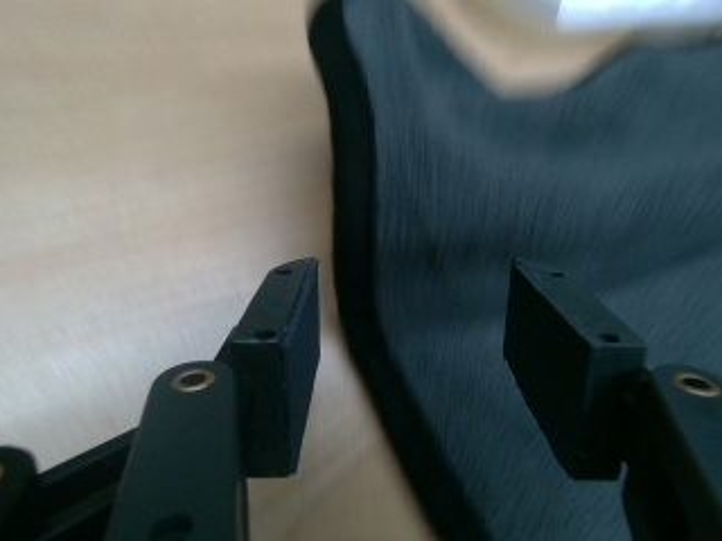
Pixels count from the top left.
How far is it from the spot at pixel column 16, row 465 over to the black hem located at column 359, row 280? approx 105 millimetres
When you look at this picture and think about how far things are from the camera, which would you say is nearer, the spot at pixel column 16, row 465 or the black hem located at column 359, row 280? The spot at pixel column 16, row 465 is in front.
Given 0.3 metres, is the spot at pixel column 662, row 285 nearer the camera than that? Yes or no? Yes
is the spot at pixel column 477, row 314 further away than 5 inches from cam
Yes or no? Yes
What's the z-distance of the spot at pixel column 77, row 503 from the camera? The spot at pixel column 77, row 503 sits about 62 millimetres away.
